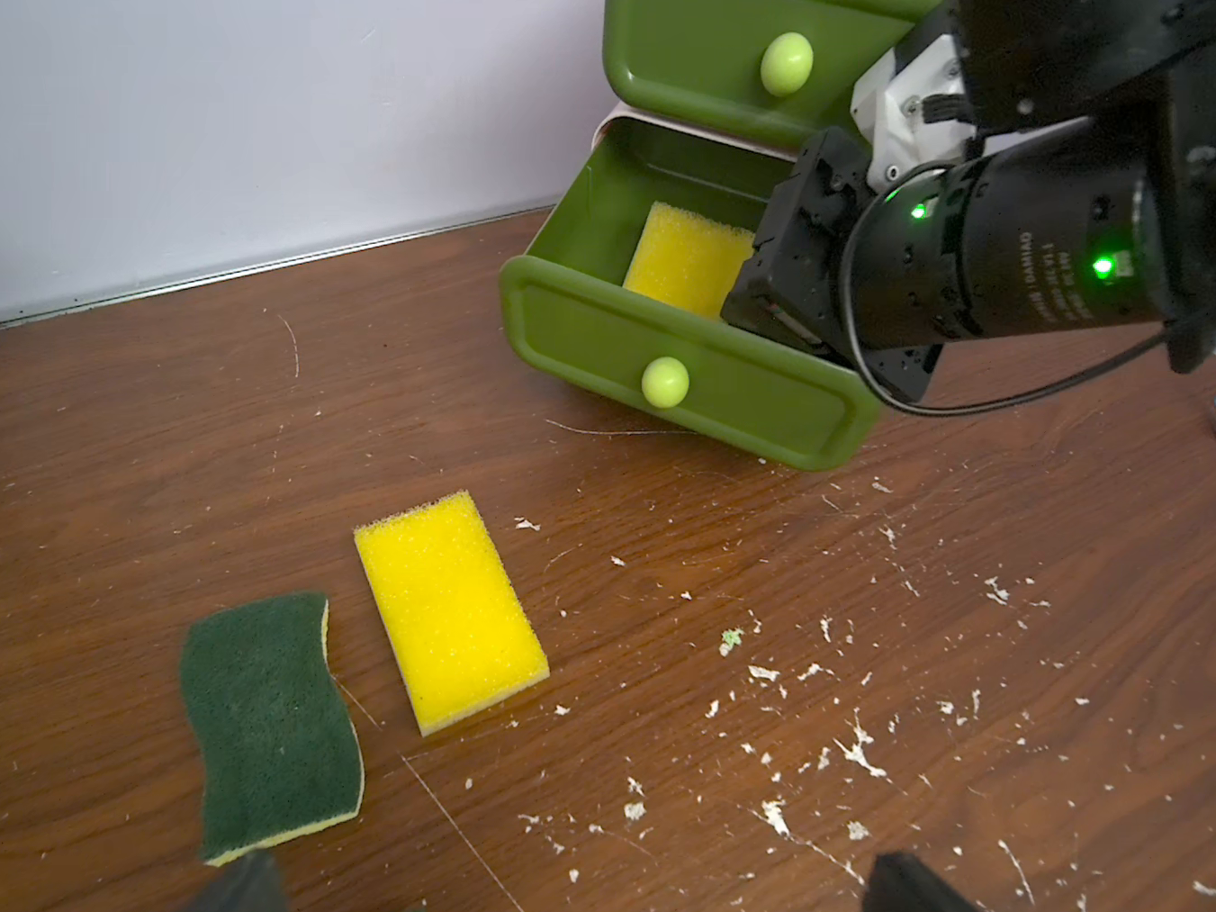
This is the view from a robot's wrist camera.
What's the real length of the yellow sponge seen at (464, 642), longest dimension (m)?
0.115 meters or so.

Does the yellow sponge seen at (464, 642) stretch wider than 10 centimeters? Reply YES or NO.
NO

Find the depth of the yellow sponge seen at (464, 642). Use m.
The yellow sponge seen at (464, 642) sits about 0.313 meters away.

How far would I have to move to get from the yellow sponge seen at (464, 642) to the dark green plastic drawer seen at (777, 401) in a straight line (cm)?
Looks like 19.6 centimeters.

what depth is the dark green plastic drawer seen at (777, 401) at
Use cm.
Around 30.6 centimeters.

